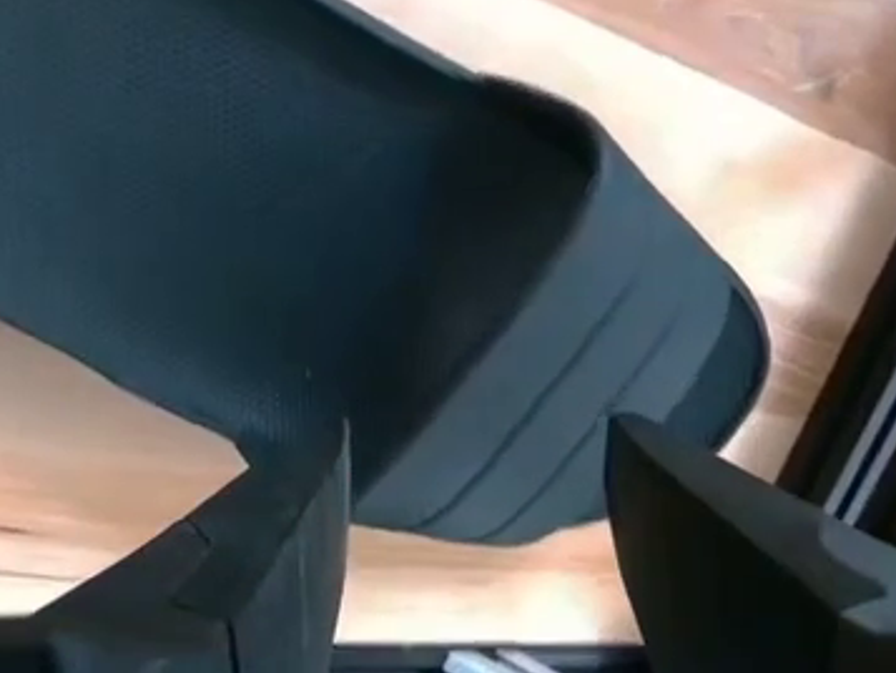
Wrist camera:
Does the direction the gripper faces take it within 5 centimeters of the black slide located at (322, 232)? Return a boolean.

True

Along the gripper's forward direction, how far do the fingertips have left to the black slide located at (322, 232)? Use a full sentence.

Measured along the approach axis, the fingertips are short of the black slide located at (322, 232) by 0.08 meters.

